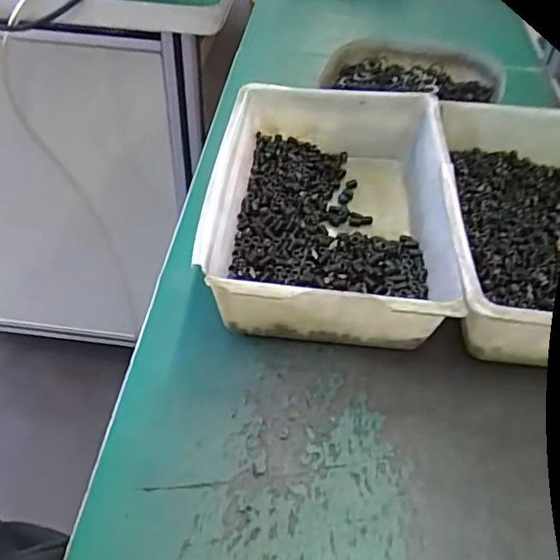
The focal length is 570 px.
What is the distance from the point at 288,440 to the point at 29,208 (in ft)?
2.471

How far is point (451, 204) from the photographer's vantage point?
31.5cm

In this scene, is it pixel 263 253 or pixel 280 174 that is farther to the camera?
pixel 280 174

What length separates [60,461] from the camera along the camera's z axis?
105.2 cm

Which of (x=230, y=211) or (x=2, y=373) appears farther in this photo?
(x=2, y=373)

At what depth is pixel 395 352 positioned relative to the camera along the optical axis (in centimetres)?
30.9

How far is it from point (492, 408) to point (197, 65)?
1.712ft

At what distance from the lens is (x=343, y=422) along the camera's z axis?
282 mm

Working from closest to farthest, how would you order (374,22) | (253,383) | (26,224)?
(253,383) → (374,22) → (26,224)

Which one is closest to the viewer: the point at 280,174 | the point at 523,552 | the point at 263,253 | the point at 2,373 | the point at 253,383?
the point at 523,552

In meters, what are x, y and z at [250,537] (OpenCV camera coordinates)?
(-0.013, 0.111, 0.245)

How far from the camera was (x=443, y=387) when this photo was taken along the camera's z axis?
0.294m

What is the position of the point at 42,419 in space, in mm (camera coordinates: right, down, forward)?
(-448, 263, 1067)

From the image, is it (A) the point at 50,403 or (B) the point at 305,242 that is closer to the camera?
(B) the point at 305,242

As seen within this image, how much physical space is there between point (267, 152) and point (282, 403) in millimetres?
193

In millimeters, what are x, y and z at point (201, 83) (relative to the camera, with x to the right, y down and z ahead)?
(-95, -238, 684)

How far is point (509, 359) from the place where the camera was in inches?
11.72

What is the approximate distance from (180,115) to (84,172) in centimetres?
17.2

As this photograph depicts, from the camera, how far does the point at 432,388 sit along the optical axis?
29.4 centimetres

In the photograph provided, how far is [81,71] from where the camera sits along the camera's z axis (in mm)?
692

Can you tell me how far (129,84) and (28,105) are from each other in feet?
0.466

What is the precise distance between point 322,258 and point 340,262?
0.034 feet

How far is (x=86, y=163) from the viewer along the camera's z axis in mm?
799
